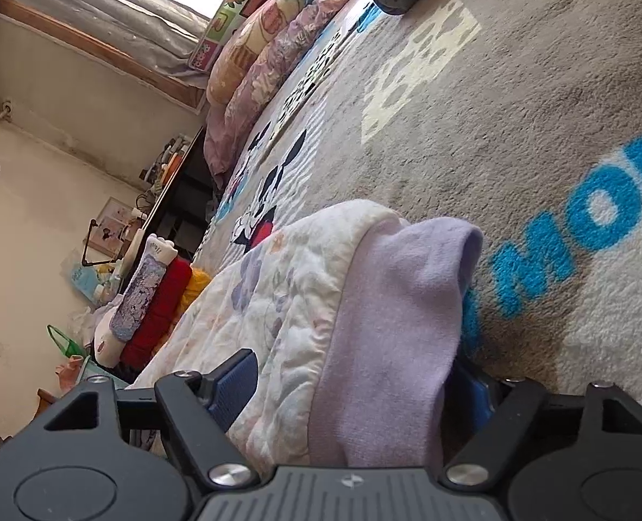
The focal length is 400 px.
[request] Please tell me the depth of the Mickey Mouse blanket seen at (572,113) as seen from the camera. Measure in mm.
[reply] 130 mm
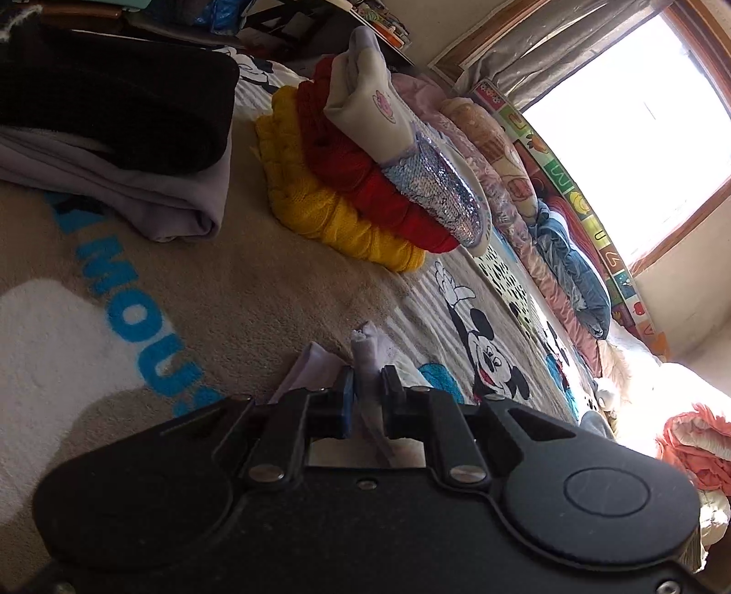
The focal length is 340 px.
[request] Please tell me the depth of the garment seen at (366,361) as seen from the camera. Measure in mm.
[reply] 142 mm
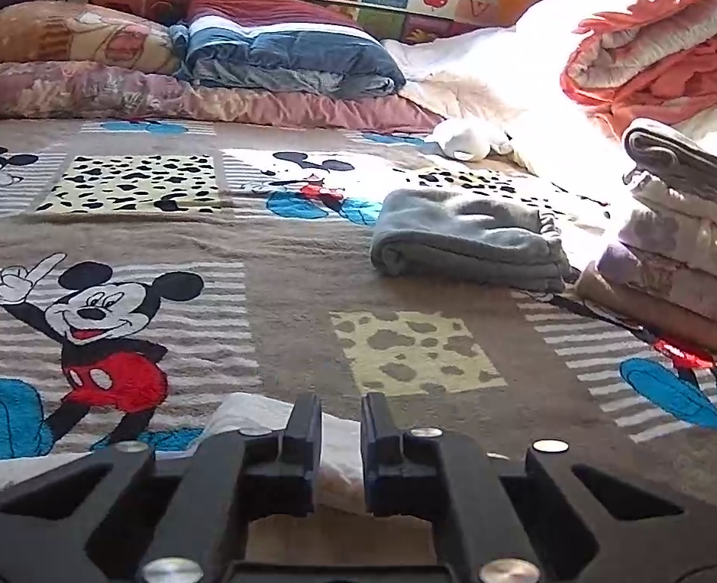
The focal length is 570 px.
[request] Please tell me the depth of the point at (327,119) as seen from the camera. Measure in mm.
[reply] 1300 mm
